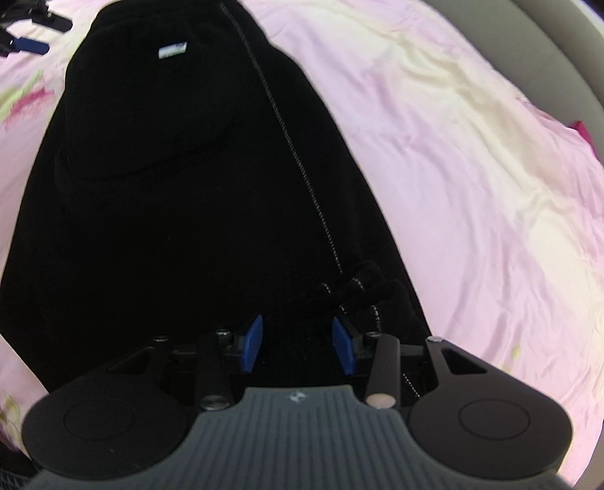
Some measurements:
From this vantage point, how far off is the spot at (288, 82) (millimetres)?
223 millimetres, roughly.

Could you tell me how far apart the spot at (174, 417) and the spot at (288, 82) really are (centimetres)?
Somewhere around 26.0 centimetres.

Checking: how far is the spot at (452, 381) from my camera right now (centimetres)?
6.0 centimetres or so.

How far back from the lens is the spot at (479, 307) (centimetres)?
The depth is 26.3 centimetres.

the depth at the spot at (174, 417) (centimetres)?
The spot at (174, 417) sits about 4.9 centimetres away.

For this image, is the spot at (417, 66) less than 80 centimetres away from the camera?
yep

